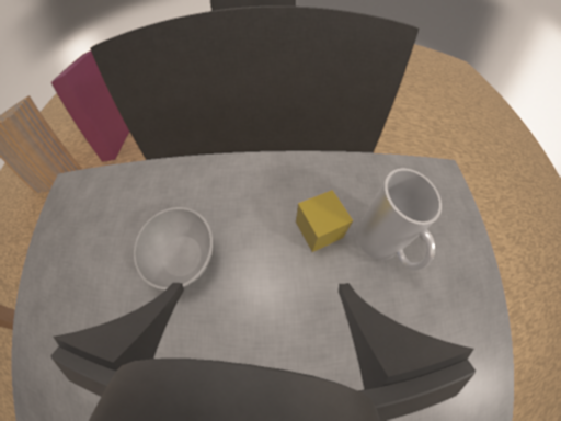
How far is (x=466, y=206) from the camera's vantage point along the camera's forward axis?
0.351 m

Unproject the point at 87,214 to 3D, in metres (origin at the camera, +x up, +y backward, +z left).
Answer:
(-0.007, -0.336, 0.364)

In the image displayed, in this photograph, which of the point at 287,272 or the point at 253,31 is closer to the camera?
the point at 287,272

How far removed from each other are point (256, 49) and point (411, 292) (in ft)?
2.156

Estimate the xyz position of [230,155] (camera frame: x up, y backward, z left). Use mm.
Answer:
(98, -400, 88)

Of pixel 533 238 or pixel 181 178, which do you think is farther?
pixel 533 238

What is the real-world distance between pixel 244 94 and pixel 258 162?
1.305ft

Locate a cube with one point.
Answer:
(322, 220)

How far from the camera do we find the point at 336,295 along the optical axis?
28.1 cm

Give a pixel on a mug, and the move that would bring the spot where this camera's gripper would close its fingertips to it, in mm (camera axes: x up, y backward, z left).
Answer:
(395,227), offset (15, -137, -133)

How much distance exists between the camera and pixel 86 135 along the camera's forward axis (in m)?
1.330

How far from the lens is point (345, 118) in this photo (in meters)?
0.755

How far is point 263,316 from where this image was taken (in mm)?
267

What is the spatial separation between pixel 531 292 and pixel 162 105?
2.663 meters

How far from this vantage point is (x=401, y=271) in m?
0.295

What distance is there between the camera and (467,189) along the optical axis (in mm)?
373

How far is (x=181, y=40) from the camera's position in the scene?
479mm

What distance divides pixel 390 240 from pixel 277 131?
2.131 ft

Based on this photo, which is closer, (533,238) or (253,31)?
(253,31)

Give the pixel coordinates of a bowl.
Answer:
[173, 248]
